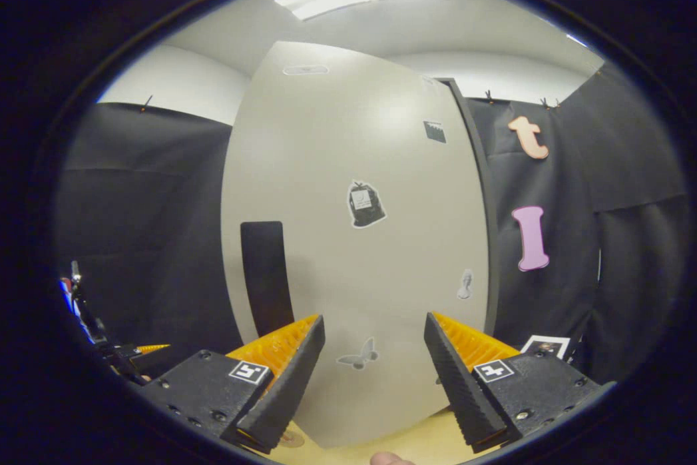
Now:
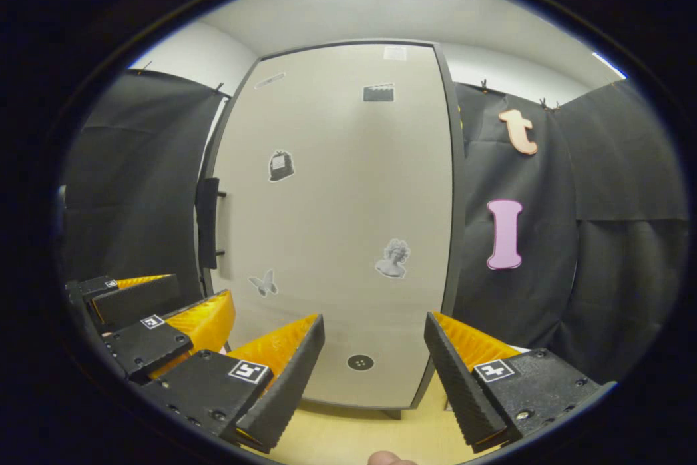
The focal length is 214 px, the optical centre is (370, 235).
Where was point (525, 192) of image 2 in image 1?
[544, 195]
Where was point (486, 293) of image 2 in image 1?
[523, 292]
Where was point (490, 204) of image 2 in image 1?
[514, 213]
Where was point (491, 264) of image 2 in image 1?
[522, 267]
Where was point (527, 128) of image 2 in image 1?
[536, 133]
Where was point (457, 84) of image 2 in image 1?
[463, 98]
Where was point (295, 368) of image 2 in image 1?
on the gripper
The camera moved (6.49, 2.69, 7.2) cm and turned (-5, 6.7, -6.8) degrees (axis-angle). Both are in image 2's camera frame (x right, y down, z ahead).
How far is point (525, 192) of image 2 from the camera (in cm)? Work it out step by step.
In image 1: (544, 195)
Lens distortion: too large to triangulate
Depth ≈ 72.8 cm
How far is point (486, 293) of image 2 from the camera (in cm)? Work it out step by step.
In image 1: (523, 292)
Lens distortion: too large to triangulate
Depth ≈ 73.8 cm
